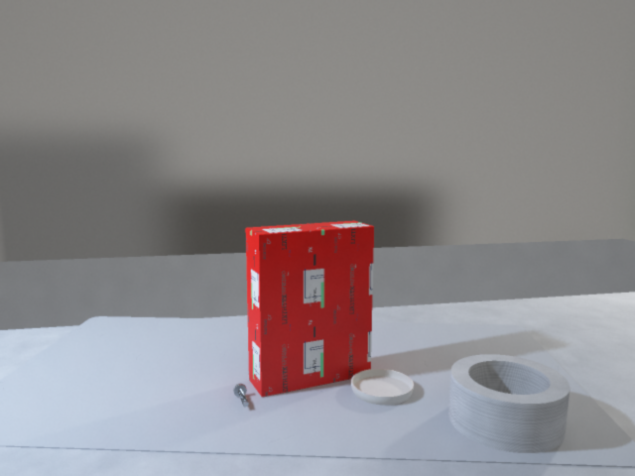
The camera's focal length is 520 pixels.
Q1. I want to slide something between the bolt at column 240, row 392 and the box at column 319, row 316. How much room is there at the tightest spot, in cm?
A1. 1.3

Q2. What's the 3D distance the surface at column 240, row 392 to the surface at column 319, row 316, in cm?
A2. 11.8

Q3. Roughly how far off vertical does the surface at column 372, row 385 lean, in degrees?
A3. 90

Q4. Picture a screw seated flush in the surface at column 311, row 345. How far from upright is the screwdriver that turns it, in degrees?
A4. 90

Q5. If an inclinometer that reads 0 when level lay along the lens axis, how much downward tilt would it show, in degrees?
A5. 10

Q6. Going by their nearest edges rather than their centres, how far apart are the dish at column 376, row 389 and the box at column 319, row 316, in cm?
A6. 0.5

